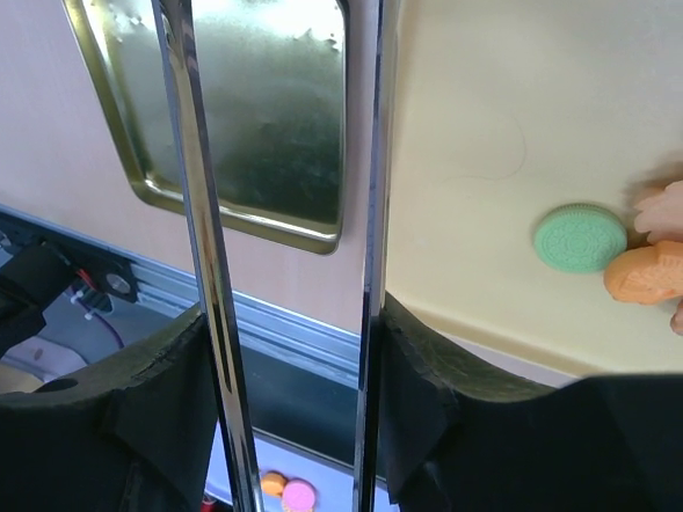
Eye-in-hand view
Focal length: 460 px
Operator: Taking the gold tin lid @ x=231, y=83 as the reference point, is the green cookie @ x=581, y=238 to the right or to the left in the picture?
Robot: Right.
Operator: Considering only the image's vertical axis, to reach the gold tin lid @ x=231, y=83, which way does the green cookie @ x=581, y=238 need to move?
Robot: Up.
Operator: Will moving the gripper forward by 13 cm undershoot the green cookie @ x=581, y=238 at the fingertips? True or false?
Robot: False.
